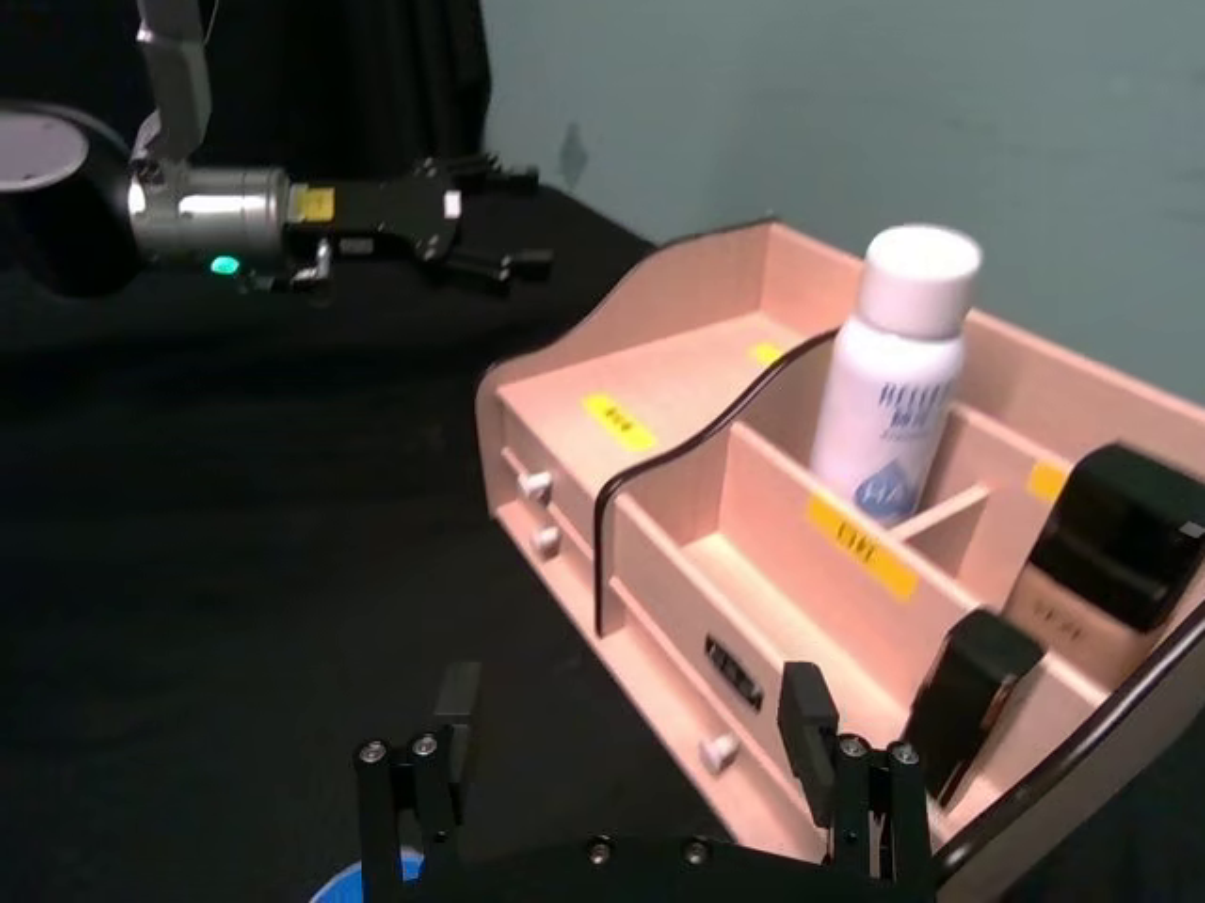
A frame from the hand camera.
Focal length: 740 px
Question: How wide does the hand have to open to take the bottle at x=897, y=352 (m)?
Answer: I'd put it at 0.042 meters.

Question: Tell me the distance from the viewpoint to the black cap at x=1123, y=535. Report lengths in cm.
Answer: About 21.0 centimeters from the camera.

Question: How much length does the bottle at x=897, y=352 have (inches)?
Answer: I make the bottle at x=897, y=352 about 3.9 inches.

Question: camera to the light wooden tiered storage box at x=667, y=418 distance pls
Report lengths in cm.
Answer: About 35.1 centimeters.

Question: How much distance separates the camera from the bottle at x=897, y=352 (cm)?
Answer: It's 24.3 centimeters away.

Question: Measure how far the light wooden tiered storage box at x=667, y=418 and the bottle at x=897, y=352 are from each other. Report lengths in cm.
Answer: I get 12.8 centimeters.

